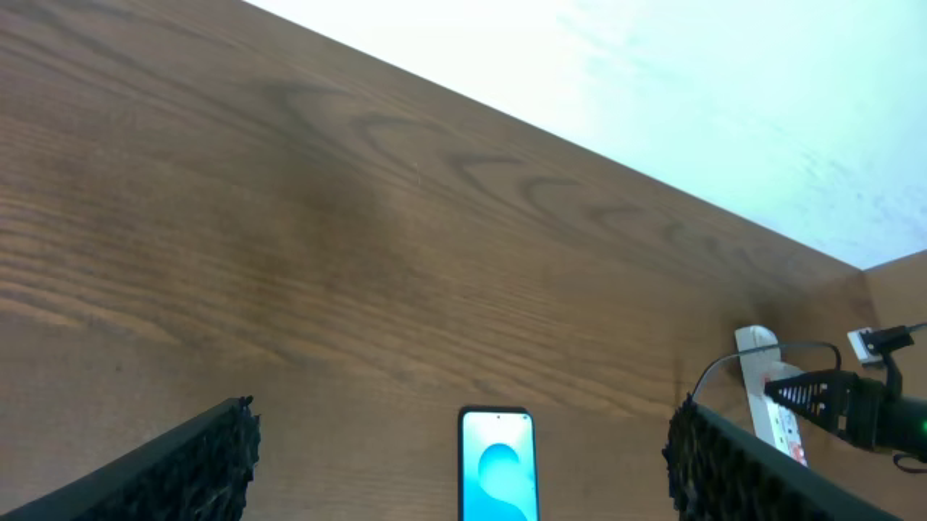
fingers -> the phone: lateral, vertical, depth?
Go 2.6cm right, 27.2cm down and 21.7cm forward.
